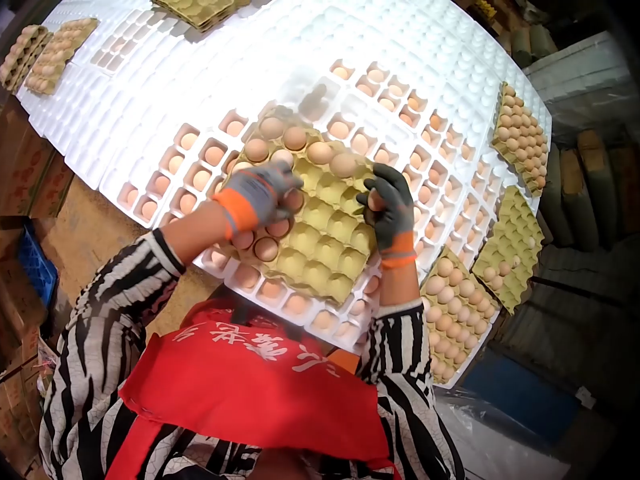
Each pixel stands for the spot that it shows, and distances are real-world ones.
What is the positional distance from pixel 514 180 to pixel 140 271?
922 millimetres

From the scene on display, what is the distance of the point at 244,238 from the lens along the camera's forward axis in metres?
0.407

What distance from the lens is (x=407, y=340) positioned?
327 millimetres

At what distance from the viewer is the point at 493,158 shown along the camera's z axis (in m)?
0.559

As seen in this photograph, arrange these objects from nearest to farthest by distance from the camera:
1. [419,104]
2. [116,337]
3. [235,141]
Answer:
[116,337]
[235,141]
[419,104]

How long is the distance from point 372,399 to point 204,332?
0.735ft

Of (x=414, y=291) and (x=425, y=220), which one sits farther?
(x=425, y=220)

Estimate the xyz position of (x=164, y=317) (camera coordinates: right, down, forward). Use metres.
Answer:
(-0.929, 0.476, 1.215)

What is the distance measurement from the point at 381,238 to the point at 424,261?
231mm

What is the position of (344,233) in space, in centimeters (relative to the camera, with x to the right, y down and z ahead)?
(4.6, -1.3, 45.8)

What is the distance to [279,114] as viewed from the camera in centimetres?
39.9

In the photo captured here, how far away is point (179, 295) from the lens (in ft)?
4.071

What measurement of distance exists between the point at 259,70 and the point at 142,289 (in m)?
0.479

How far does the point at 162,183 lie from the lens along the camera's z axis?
1.385 ft

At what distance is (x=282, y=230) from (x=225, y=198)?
0.152 metres

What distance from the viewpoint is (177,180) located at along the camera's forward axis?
41.7 centimetres

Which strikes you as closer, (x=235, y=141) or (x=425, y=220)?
(x=235, y=141)

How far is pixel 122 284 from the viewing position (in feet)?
0.703

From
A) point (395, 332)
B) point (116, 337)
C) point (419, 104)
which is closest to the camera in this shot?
point (116, 337)

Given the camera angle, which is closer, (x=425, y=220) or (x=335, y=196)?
(x=335, y=196)

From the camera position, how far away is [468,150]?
0.537m

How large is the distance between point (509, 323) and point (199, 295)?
2.690m

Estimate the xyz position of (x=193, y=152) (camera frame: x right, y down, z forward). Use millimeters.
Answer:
(-251, -175, 420)
